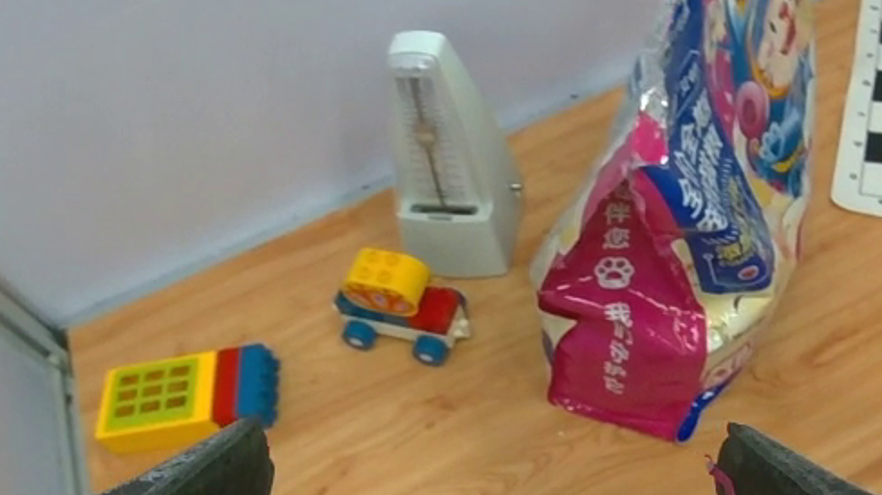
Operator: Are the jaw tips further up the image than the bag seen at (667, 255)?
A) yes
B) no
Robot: B
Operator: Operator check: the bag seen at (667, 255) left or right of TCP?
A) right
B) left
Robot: A
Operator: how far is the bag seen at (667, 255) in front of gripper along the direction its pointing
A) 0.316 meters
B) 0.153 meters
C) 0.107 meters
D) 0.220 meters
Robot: D
